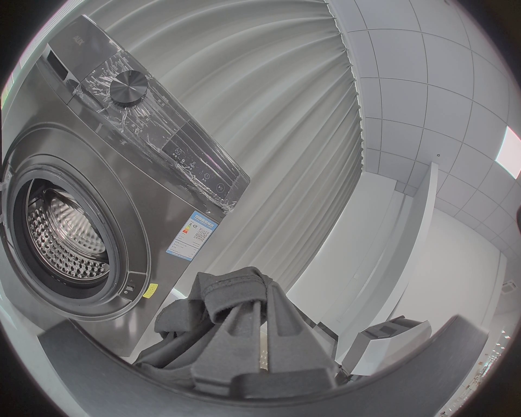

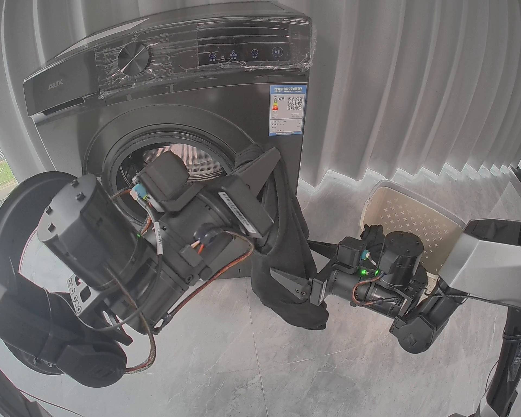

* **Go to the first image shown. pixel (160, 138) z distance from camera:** 17.8 cm.
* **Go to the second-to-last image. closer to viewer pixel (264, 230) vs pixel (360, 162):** Pixel (264, 230).
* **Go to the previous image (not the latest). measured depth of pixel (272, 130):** 82.2 cm.
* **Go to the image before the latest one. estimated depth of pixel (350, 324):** 162.6 cm.
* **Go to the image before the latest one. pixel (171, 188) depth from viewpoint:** 22.1 cm.
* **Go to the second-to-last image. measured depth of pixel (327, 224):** 204.2 cm.
